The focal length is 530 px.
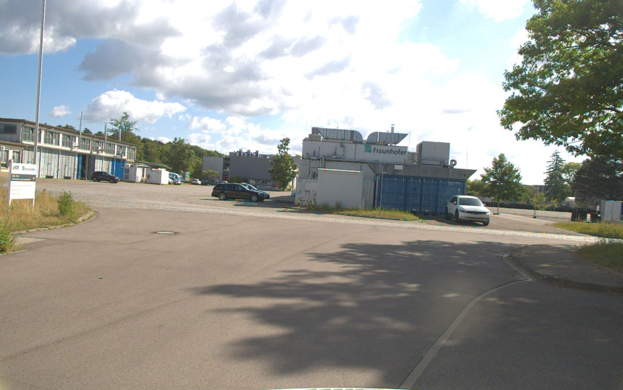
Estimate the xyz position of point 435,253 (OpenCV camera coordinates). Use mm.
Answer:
(3004, 1347, 12757)

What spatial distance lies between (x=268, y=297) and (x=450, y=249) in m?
8.15

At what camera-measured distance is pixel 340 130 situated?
43.5 m

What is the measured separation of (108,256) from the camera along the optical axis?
30.6 feet

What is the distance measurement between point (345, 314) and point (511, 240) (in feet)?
49.3

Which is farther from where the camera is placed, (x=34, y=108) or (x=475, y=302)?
(x=34, y=108)

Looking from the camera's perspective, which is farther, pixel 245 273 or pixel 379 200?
pixel 379 200

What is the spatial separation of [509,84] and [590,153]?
353 centimetres

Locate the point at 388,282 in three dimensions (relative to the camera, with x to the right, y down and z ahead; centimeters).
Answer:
(125, 136, 864)

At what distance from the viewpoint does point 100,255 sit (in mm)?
9471

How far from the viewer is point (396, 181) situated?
121 ft

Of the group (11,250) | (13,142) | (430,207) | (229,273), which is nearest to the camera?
(229,273)

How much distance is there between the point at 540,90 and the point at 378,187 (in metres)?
18.7

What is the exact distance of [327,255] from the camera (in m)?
11.2

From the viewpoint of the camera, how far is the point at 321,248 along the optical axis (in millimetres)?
12228

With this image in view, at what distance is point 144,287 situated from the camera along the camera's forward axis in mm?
7250

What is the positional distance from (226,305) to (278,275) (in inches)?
91.0

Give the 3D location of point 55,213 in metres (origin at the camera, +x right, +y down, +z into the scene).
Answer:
(-8.02, 0.54, 16.74)

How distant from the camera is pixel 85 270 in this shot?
8.14 m

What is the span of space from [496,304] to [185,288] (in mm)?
4364

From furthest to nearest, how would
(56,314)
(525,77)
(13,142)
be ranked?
(13,142) > (525,77) > (56,314)

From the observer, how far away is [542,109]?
17594 millimetres

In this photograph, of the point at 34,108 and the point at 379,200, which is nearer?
the point at 34,108
